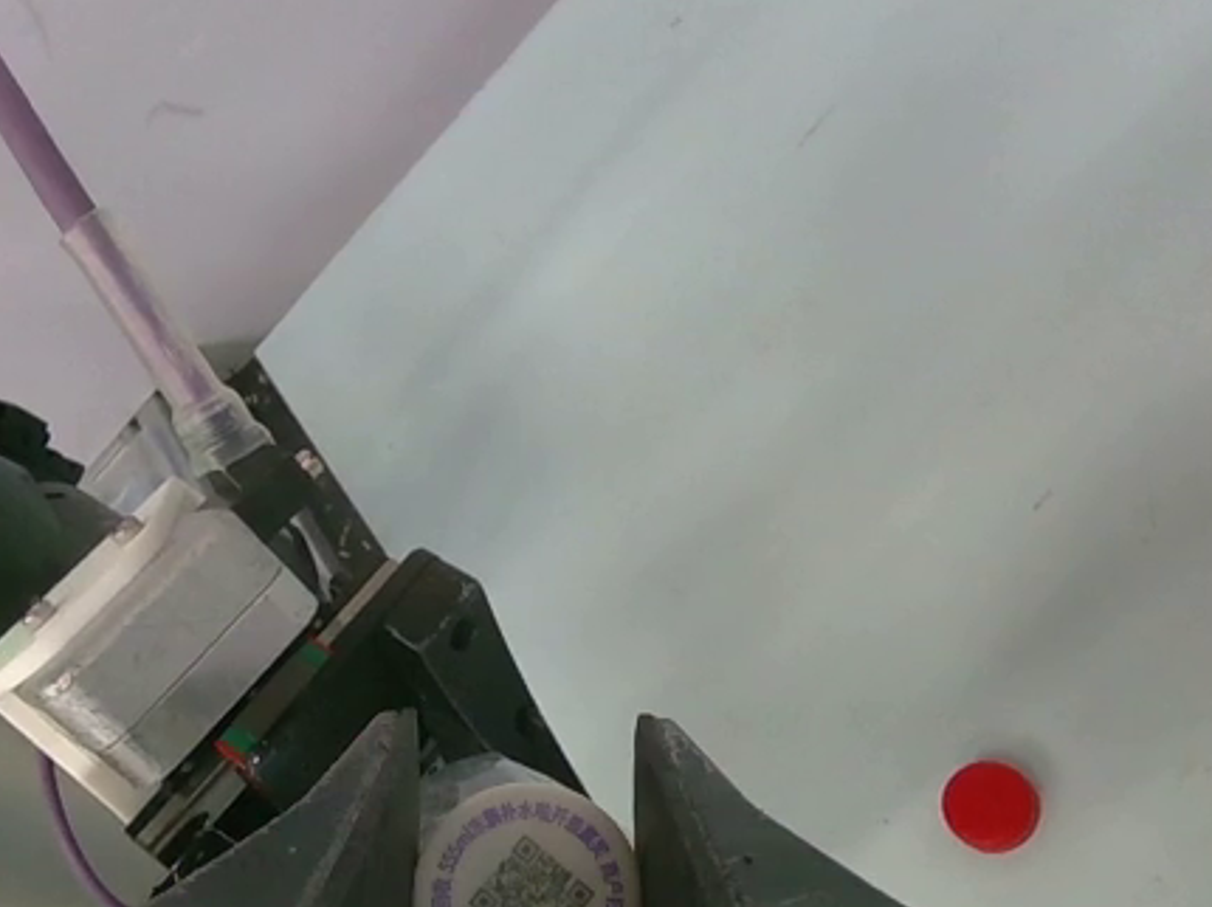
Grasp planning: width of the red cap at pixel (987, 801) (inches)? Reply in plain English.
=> To grasp the red cap at pixel (987, 801), the gripper must open about 1.2in.
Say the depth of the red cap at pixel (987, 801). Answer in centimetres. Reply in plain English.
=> The red cap at pixel (987, 801) is at a depth of 38.8cm.
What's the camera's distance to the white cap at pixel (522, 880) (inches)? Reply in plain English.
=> Seen from the camera, the white cap at pixel (522, 880) lies at a depth of 5.2in.
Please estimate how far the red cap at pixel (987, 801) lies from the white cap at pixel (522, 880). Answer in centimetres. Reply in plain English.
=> Taking depth into account, the red cap at pixel (987, 801) and the white cap at pixel (522, 880) are 30.4cm apart.
